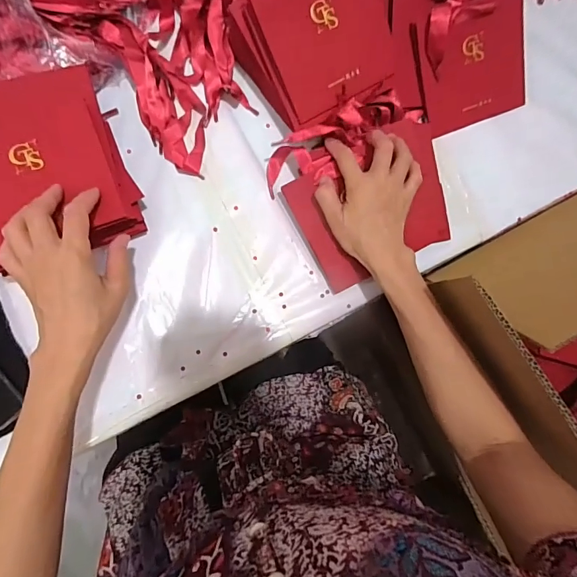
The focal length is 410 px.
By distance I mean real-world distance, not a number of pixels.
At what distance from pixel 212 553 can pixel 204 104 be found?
0.452 m

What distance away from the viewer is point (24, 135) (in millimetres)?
388

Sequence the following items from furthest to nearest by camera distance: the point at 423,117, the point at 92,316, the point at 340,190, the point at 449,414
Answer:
the point at 423,117
the point at 340,190
the point at 449,414
the point at 92,316

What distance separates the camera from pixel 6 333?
0.430 m

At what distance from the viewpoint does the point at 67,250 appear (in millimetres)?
329

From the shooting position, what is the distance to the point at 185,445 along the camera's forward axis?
20.47 inches

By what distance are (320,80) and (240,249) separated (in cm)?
21.0

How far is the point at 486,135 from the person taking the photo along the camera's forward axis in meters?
0.529

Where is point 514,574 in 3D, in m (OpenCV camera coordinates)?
(0.130, 0.164, 0.249)

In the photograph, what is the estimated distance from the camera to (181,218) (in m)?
0.469

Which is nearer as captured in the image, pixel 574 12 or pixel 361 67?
pixel 361 67

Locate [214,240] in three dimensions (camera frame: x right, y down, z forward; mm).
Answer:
(-86, -56, 471)

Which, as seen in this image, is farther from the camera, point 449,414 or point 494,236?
point 494,236

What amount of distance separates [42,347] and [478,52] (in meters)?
0.572

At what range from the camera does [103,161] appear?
389 millimetres

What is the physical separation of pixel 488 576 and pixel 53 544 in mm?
309

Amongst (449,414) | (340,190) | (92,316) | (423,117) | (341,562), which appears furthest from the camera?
(423,117)

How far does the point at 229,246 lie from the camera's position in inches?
18.61

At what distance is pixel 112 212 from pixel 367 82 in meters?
0.313

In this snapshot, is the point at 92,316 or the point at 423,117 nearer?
the point at 92,316

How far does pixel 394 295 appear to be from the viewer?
0.427m

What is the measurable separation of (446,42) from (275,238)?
0.300 m

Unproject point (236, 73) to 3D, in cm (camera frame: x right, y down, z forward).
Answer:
(-6.4, -26.5, 48.7)
